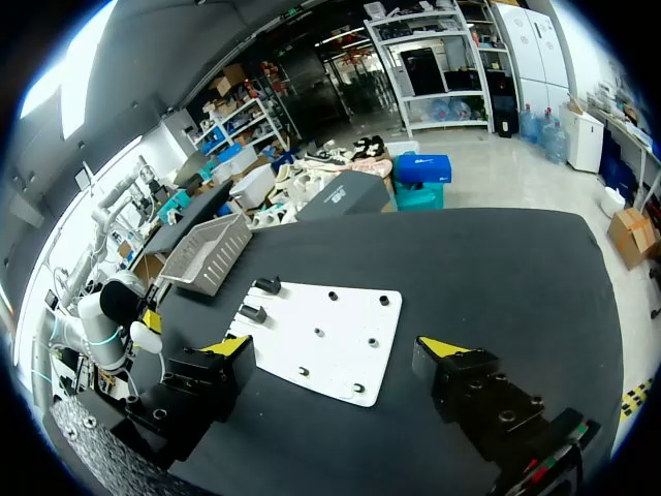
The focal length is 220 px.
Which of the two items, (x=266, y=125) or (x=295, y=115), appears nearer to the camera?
(x=266, y=125)

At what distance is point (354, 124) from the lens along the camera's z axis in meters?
3.629

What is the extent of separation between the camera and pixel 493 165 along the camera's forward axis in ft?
5.076

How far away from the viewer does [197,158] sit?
126.65 inches

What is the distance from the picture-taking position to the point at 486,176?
1496 millimetres

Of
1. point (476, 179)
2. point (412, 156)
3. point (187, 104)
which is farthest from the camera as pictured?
point (187, 104)

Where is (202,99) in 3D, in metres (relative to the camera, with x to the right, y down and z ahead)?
(-2.880, -3.491, 3.126)

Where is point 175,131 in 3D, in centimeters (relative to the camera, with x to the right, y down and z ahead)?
(-361.1, -289.0, 328.4)

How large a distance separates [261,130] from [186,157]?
2103 millimetres

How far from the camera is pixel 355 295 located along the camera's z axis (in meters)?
0.316

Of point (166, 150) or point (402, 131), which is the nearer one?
point (402, 131)

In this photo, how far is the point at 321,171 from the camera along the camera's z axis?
109.3 centimetres

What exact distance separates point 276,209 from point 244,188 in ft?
2.736

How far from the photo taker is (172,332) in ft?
1.522

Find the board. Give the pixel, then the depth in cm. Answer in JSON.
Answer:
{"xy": [331, 331], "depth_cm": 29.2}

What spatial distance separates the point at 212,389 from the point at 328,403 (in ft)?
0.705

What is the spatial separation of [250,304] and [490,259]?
1.392 ft

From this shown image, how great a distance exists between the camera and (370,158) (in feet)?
3.615
